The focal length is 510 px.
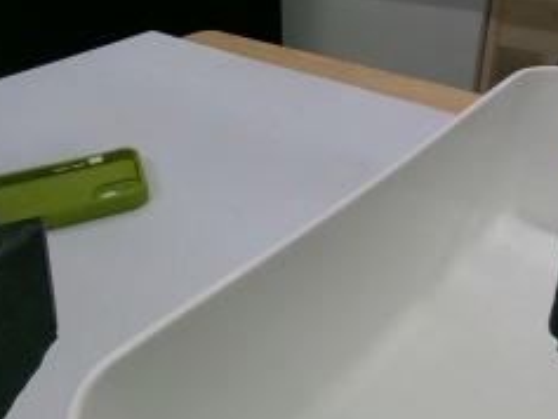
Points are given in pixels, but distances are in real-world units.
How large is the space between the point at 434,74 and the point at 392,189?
1.513m

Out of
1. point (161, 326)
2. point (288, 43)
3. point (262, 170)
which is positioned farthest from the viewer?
point (288, 43)

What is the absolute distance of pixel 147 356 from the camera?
0.448 feet

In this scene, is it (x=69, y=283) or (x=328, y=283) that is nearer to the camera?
(x=328, y=283)

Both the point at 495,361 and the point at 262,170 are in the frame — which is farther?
the point at 262,170

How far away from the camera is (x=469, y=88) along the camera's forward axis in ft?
5.065

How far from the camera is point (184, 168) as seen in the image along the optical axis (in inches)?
15.64

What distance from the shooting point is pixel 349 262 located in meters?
0.198

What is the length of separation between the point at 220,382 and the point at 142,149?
0.981 ft

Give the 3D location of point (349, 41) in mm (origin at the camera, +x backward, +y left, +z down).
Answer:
(-1735, -238, -571)

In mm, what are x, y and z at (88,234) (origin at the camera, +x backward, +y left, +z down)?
(-333, 126, 16)

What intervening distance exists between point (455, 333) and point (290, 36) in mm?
1789

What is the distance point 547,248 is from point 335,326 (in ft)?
0.508

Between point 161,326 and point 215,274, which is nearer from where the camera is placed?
point 161,326

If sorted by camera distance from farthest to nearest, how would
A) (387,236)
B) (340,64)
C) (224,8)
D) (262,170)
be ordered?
1. (224,8)
2. (340,64)
3. (262,170)
4. (387,236)

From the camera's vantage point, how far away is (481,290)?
0.269 m

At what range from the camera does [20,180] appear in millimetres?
389

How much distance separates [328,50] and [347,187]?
1.558m

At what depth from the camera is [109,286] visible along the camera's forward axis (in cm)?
29.0

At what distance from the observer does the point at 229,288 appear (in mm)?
151

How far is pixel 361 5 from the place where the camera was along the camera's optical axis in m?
1.638

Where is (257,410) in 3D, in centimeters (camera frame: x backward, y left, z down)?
(-18.8, 0.8, 7.4)

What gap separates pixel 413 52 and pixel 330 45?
12.38 inches
